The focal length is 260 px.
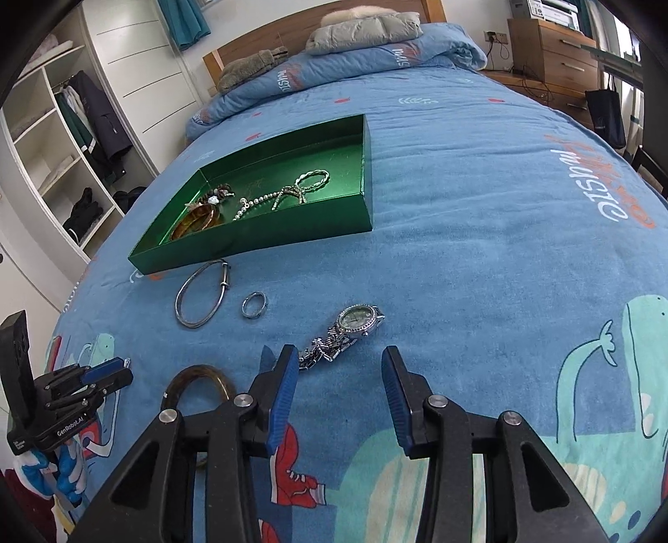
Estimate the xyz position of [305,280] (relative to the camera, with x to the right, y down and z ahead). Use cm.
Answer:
(-2.4, -0.3, 17.8)

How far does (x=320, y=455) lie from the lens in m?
0.109

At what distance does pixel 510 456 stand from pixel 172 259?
0.310m

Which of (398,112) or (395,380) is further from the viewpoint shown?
(398,112)

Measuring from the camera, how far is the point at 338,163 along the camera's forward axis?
280mm

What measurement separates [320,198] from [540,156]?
0.267 meters

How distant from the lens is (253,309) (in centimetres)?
17.7

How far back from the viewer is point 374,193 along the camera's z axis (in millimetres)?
224

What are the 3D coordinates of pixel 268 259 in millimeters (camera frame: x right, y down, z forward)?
(-59, -21, 204)

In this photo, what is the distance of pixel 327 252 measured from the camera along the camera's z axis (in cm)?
19.0

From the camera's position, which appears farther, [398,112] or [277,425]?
[398,112]

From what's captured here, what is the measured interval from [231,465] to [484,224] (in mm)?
202

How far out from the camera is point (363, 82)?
28.19 inches

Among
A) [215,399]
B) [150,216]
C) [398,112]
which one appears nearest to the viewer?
[215,399]

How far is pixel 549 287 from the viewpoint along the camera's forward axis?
122 mm

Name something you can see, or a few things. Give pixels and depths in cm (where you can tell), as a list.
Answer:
- silver chain [276,196]
- wristwatch [347,334]: 14.1 cm

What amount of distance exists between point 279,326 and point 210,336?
6.1cm

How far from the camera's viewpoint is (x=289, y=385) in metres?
0.097
